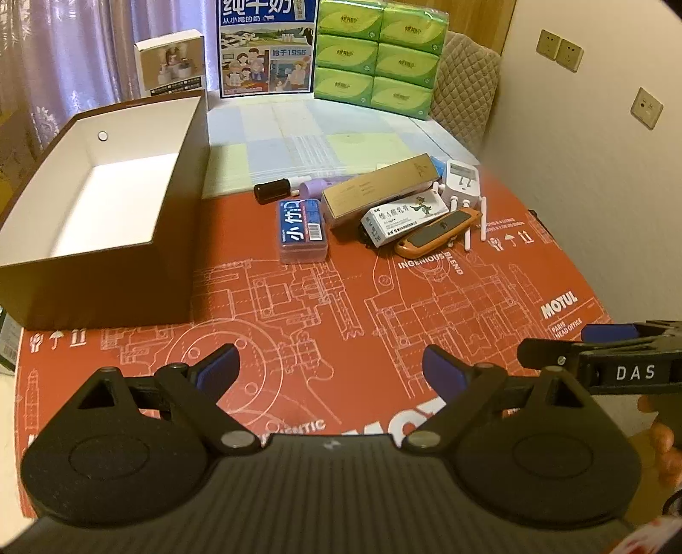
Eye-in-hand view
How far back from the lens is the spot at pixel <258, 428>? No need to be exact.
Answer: 0.24 meters.
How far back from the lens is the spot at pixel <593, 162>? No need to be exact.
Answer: 0.66 meters.
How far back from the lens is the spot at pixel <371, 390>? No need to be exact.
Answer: 0.28 meters.
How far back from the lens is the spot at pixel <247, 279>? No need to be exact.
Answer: 0.34 meters.
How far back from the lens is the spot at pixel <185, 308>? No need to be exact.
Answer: 0.29 meters.
